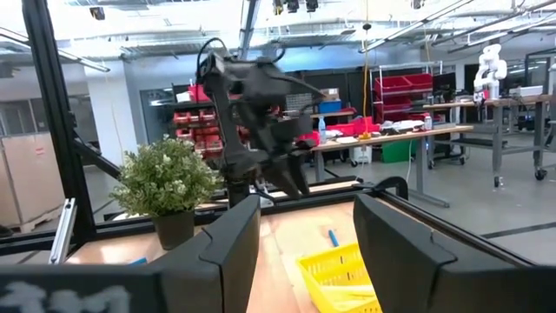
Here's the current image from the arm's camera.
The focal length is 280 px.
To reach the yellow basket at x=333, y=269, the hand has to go right.
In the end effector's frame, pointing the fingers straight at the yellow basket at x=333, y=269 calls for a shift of 63 millimeters right and 222 millimeters down.
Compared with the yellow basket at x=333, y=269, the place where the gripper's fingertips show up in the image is higher.
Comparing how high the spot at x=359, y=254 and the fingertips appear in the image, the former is lower.
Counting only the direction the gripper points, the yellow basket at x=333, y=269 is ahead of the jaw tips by 210 millimeters.
